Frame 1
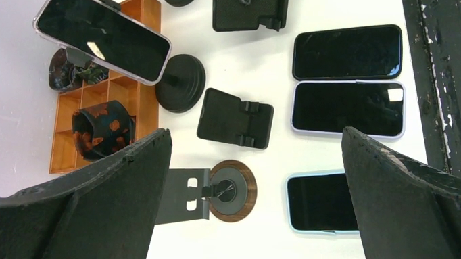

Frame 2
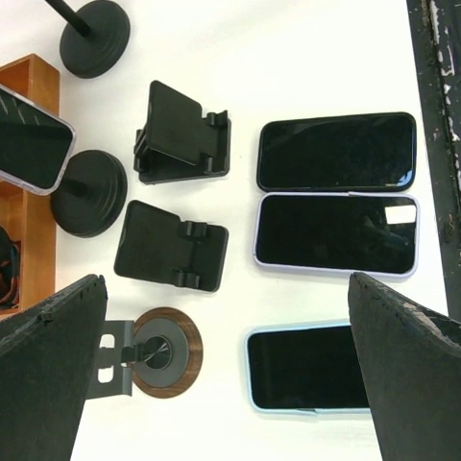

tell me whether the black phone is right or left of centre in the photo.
Right

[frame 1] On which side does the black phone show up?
Right

